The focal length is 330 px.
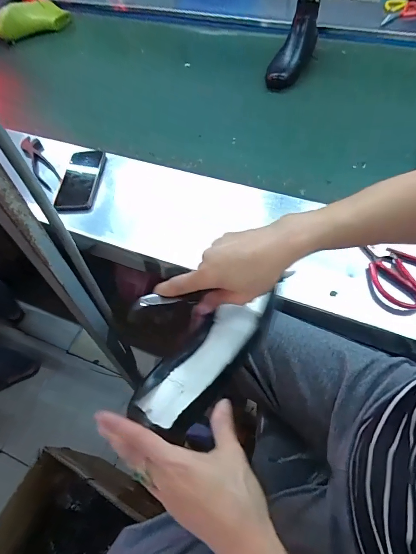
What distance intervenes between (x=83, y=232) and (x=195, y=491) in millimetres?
517

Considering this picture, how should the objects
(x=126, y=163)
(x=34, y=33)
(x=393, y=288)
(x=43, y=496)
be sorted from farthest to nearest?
(x=34, y=33) → (x=43, y=496) → (x=126, y=163) → (x=393, y=288)

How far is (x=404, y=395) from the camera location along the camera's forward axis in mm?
401

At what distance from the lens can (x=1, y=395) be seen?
1.23 metres

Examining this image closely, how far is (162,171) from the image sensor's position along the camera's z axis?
73.6cm

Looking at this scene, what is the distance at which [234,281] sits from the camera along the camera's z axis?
317 millimetres

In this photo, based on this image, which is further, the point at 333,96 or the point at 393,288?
the point at 333,96

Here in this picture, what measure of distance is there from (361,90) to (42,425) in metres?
1.48

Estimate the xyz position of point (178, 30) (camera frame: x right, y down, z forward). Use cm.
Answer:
(-10.5, -87.2, 123.4)

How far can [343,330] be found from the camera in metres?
0.53

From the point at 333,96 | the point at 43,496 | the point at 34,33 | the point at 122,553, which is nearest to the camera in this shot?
the point at 122,553

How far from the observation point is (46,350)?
1.32 meters

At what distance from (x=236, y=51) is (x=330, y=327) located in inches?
44.16

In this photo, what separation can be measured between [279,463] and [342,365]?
0.585 feet

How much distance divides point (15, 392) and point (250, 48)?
1484 millimetres

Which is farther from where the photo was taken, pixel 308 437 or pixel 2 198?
pixel 308 437

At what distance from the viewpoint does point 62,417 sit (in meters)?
1.12

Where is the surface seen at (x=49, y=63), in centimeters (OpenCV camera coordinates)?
(-56.1, -75.4, 122.0)

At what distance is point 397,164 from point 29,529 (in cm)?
148.3

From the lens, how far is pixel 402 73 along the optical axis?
1002 millimetres

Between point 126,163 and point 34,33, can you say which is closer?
point 126,163

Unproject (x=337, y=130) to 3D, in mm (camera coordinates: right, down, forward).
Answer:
(414, -465, 1097)

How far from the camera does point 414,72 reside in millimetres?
995
